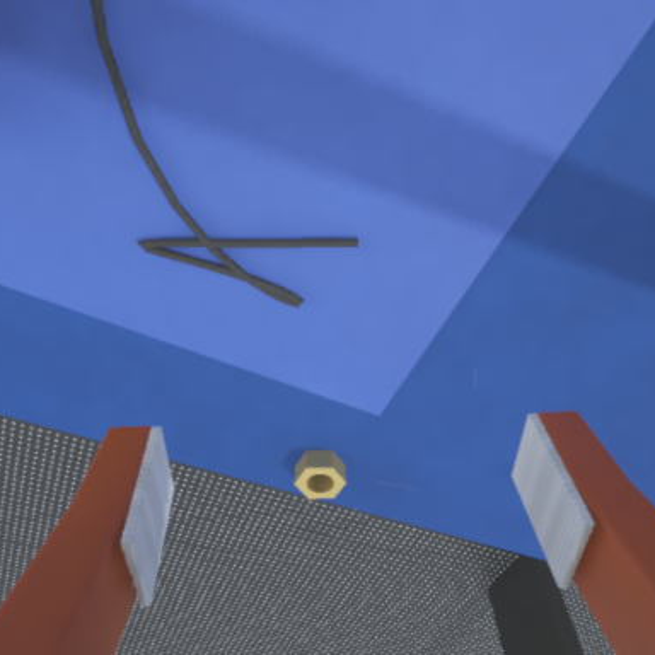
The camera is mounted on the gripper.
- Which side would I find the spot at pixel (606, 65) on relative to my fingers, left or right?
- Right.
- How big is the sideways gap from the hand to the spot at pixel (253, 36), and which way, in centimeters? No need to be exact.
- 3 centimeters to the left.
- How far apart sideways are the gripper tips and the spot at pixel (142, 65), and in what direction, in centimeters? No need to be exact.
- 8 centimeters to the left.
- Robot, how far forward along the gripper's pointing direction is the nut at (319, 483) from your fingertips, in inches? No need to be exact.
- 8 inches.
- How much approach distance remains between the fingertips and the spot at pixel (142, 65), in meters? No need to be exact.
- 0.21 meters.
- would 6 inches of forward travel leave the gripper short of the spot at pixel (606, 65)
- Yep.
